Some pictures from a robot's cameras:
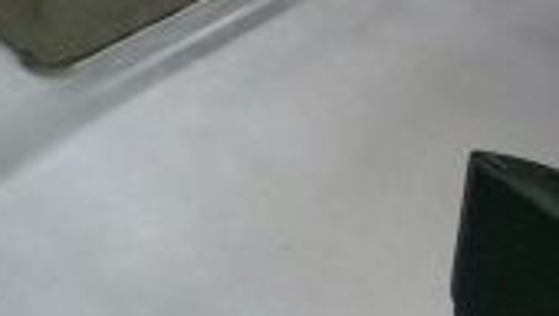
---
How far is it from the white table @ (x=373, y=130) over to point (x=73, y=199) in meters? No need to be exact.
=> Going straight from the white table @ (x=373, y=130) to point (x=73, y=199) covers 0.11 m.
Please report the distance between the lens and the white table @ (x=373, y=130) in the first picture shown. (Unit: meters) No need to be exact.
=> The white table @ (x=373, y=130) in the first picture shown has a depth from the camera of 0.26 m.
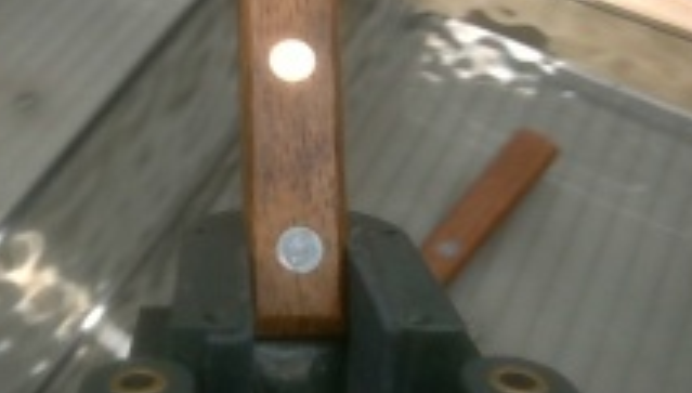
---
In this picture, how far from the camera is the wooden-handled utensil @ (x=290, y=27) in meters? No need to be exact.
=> The wooden-handled utensil @ (x=290, y=27) lies at roughly 0.08 m from the camera.
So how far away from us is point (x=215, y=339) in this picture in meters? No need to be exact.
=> In camera coordinates, point (x=215, y=339) has a depth of 0.07 m.
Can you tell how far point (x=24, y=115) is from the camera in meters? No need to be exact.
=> The camera sees point (x=24, y=115) at a depth of 0.26 m.
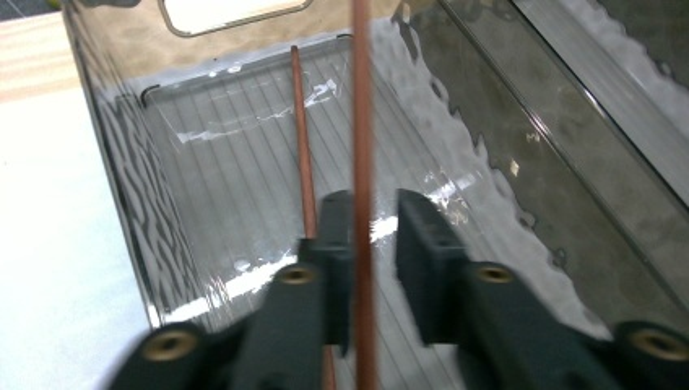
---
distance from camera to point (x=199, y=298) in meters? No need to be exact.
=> From where the picture was taken, point (x=199, y=298) is about 0.17 m away.
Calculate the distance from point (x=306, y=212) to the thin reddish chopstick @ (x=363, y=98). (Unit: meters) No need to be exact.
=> A string stretched from point (x=306, y=212) to the thin reddish chopstick @ (x=363, y=98) would measure 0.10 m.
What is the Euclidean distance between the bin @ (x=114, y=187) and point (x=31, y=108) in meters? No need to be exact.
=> The segment joining the bin @ (x=114, y=187) and point (x=31, y=108) has a length of 0.15 m.
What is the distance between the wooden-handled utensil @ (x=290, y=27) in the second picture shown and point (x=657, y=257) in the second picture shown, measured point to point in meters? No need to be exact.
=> Taking depth into account, the wooden-handled utensil @ (x=290, y=27) in the second picture shown and point (x=657, y=257) in the second picture shown are 0.21 m apart.
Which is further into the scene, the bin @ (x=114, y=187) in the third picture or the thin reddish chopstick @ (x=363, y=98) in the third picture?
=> Of the pair the bin @ (x=114, y=187) in the third picture and the thin reddish chopstick @ (x=363, y=98) in the third picture, the one farther out is the bin.
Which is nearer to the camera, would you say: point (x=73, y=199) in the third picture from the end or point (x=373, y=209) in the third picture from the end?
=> Measured from the camera, the closer of point (x=73, y=199) in the third picture from the end and point (x=373, y=209) in the third picture from the end is point (x=73, y=199) in the third picture from the end.
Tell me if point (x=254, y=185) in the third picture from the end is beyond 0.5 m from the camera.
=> no
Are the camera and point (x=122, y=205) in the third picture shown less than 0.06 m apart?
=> no
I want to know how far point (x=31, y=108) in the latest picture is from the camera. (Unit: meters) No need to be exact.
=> Point (x=31, y=108) in the latest picture lies at roughly 0.20 m from the camera.
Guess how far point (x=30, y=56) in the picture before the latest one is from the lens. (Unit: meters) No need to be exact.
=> The depth at point (x=30, y=56) in the picture before the latest one is 0.27 m.
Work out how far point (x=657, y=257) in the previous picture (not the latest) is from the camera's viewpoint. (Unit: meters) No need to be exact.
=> The camera's distance to point (x=657, y=257) in the previous picture (not the latest) comes out to 0.26 m.
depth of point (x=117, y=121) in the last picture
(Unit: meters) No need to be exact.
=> The depth at point (x=117, y=121) in the last picture is 0.14 m.
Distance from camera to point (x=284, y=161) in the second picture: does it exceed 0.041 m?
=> yes
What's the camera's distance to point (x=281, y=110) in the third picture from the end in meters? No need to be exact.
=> The camera sees point (x=281, y=110) in the third picture from the end at a depth of 0.26 m.
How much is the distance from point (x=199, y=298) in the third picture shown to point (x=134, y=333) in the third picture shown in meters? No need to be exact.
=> distance from point (x=199, y=298) in the third picture shown to point (x=134, y=333) in the third picture shown is roughly 0.03 m
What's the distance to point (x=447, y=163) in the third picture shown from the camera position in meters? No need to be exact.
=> Point (x=447, y=163) in the third picture shown appears at a camera distance of 0.21 m.
